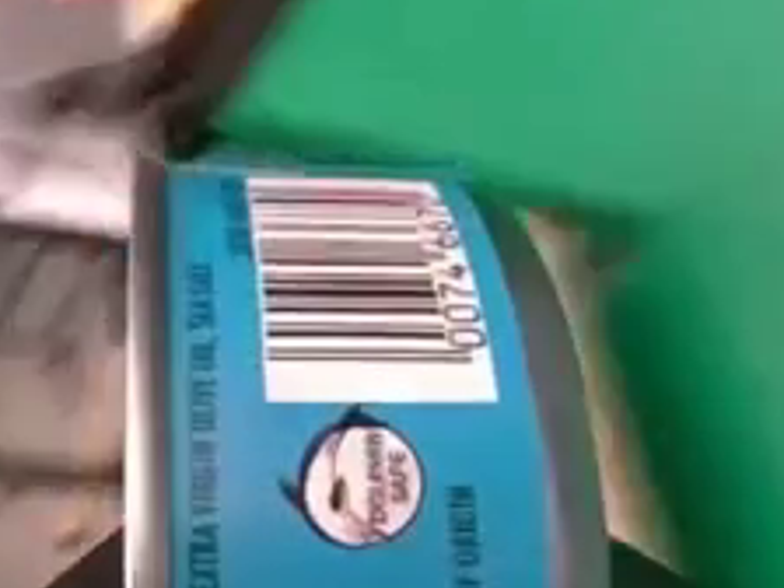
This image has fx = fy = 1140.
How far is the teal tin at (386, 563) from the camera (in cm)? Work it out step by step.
Real size ≈ 3.3 cm
Edge pixels: (127, 563), (603, 563)
Size in the image = 603 - 127 = 476 px
Depth = focal length × real size / size in the image = 1140 × 3.3 / 476 = 7.9 cm
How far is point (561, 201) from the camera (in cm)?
34.5
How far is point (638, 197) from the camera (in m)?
0.340
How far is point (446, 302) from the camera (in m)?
0.088
